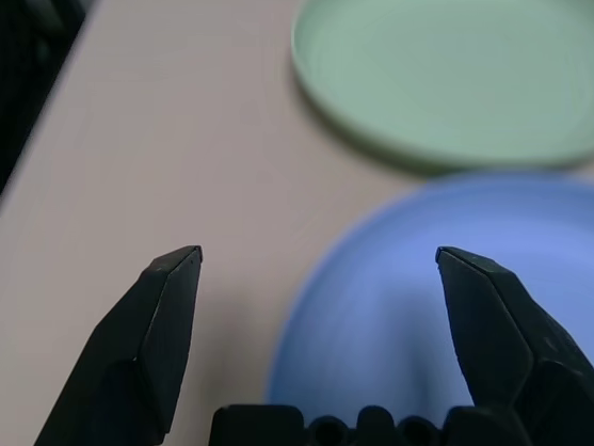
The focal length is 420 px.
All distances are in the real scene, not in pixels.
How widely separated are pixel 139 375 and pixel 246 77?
230mm

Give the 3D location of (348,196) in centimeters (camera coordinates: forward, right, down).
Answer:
(20.8, 2.5, -1.3)

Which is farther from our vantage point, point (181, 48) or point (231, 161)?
point (181, 48)

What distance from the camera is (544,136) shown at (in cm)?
21.5

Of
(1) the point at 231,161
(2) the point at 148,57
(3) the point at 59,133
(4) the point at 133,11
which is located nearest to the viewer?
(1) the point at 231,161

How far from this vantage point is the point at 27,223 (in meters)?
0.217

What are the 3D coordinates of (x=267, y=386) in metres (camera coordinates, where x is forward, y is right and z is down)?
(0.151, -0.011, 0.060)

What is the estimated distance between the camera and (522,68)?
0.245m

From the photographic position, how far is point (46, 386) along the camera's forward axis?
0.540ft

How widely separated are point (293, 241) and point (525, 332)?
124mm

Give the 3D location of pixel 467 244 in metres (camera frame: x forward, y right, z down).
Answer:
(0.184, 0.075, 0.010)

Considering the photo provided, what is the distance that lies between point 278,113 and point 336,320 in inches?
5.26

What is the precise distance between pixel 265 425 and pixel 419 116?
0.671 feet

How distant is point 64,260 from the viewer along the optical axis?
200 mm

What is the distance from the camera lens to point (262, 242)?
19.7 cm

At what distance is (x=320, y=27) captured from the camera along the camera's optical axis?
0.870 feet

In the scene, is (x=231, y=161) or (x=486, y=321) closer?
(x=486, y=321)

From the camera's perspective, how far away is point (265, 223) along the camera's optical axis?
0.666 feet

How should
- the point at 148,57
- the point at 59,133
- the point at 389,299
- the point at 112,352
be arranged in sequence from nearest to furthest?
the point at 112,352
the point at 389,299
the point at 59,133
the point at 148,57

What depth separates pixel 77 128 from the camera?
257 mm

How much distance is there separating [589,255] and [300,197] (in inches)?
5.06

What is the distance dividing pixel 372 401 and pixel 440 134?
5.57 inches

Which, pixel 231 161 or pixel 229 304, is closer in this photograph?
pixel 229 304
